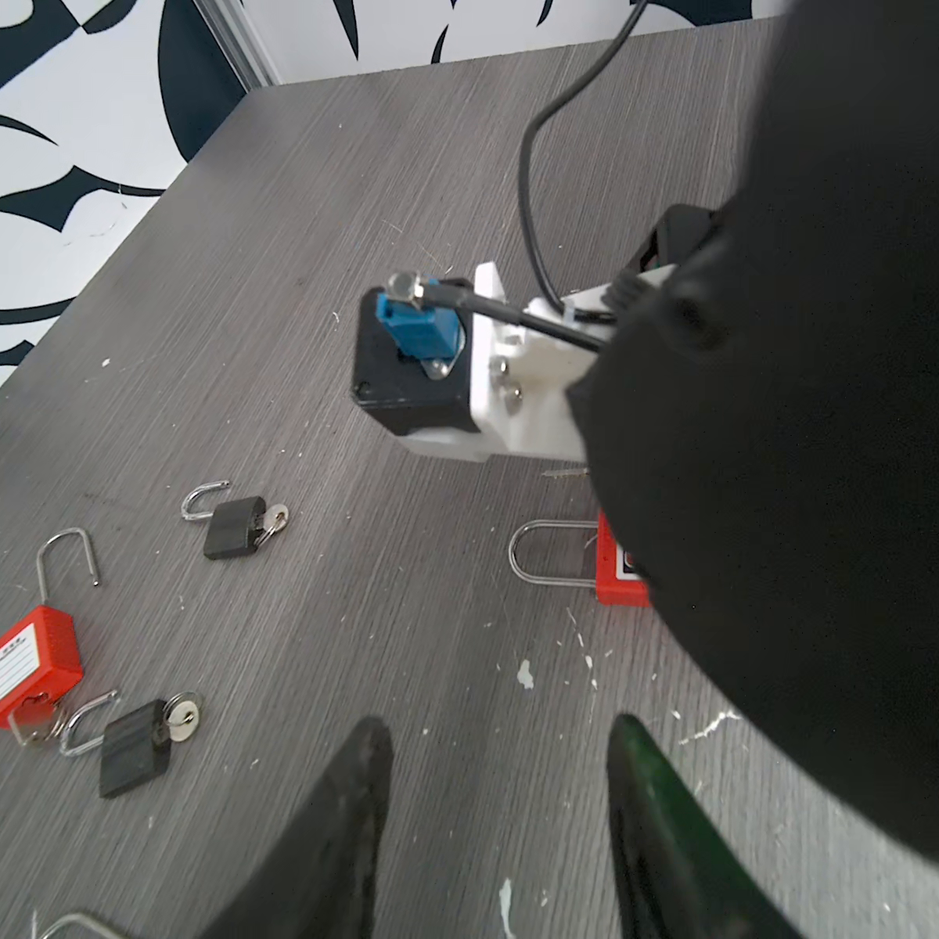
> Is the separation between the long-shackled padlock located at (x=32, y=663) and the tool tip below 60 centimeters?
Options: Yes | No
Yes
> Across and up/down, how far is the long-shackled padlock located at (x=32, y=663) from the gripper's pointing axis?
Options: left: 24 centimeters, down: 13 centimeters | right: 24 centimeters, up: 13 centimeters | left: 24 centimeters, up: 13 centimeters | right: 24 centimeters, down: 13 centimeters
left: 24 centimeters, down: 13 centimeters
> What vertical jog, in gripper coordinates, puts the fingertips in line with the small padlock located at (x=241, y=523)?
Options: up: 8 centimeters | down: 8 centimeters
down: 8 centimeters
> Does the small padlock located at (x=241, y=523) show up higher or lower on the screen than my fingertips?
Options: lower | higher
higher
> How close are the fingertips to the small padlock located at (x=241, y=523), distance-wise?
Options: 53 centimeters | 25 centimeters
25 centimeters
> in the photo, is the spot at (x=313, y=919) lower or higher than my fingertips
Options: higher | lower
lower
